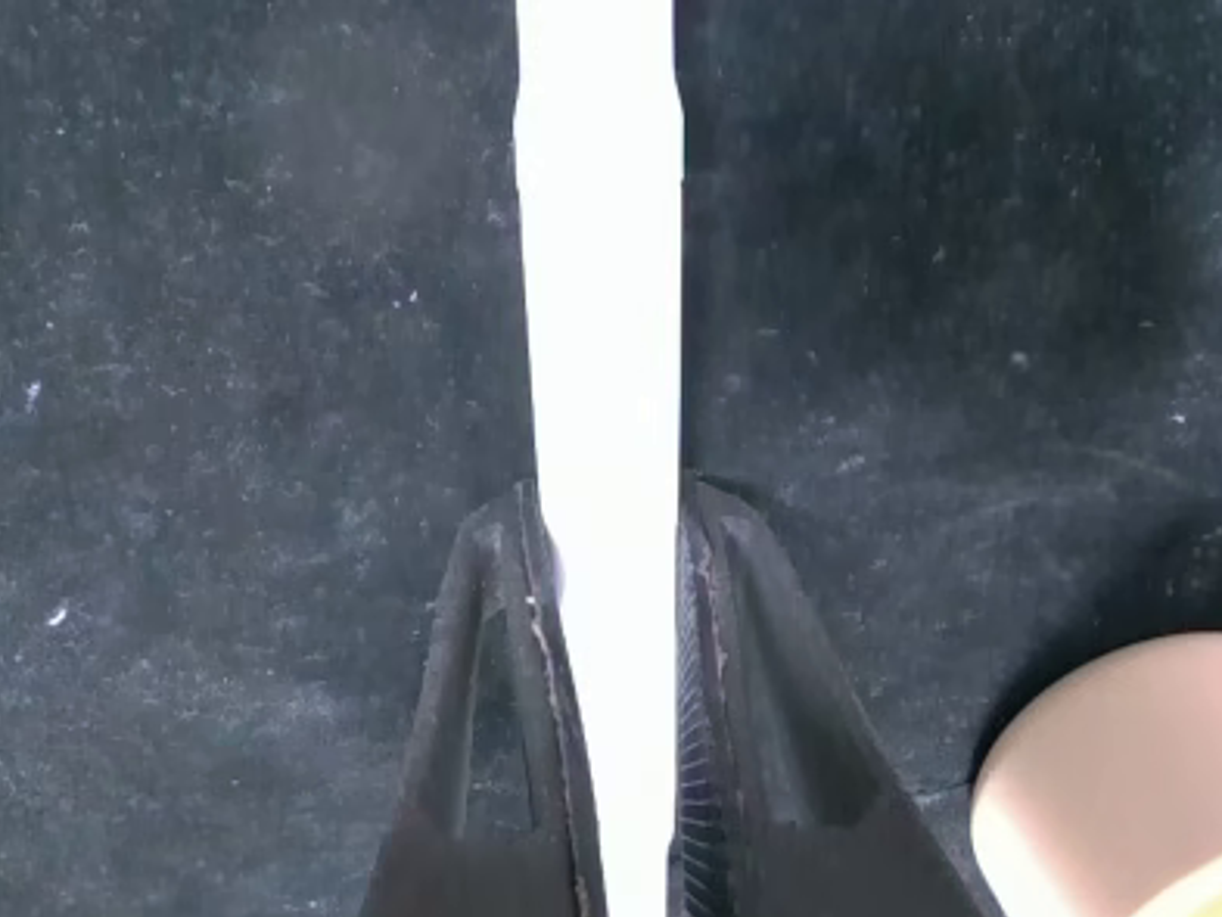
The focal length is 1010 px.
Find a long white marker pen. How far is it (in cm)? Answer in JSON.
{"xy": [598, 253], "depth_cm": 9.7}
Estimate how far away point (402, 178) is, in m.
0.103
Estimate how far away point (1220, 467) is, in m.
0.127
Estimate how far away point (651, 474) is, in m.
0.107
